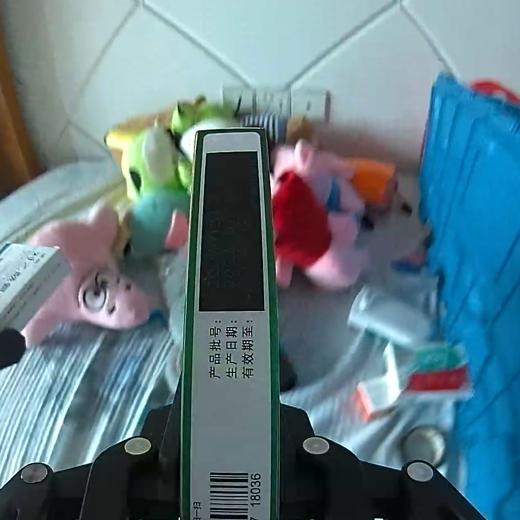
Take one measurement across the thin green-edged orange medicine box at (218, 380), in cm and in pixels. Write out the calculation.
True size ≈ 1.9 cm
Endpoints: (181, 380), (278, 381)
Size in the image = √((278 - 181)² + (381 - 380)²) = 97 px
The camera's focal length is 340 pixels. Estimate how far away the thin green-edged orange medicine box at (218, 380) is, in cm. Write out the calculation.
Depth = focal length · true size / size in the image = 340 · 1.9 / 97 = 6.7 cm
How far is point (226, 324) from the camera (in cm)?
6.9
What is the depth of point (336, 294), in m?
0.481
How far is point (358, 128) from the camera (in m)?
0.737
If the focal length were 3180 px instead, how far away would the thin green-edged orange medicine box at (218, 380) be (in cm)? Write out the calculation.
Depth = focal length · true size / size in the image = 3180 · 1.9 / 97 = 62.3 cm
